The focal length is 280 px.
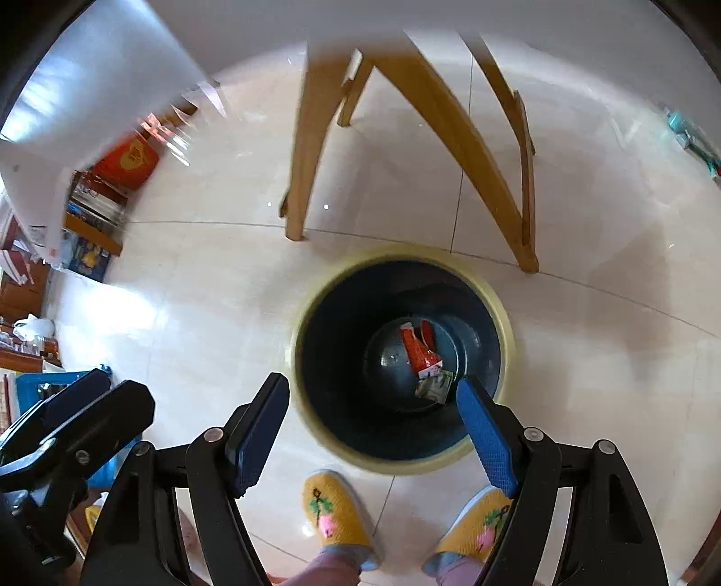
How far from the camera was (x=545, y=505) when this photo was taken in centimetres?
4.6

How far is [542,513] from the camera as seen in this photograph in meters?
0.04

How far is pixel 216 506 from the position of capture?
0.05 m

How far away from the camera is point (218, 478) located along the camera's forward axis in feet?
0.21

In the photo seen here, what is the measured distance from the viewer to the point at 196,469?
0.07 metres

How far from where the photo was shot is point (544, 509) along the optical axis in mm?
45

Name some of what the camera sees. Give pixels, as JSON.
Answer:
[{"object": "wrapper", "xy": [434, 386]}, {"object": "bin", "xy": [506, 324]}, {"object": "carton", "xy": [418, 350]}]

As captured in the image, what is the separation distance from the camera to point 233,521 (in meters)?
0.05

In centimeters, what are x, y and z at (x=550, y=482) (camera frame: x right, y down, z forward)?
(4.9, 4.8, 5.3)

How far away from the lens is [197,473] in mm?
64
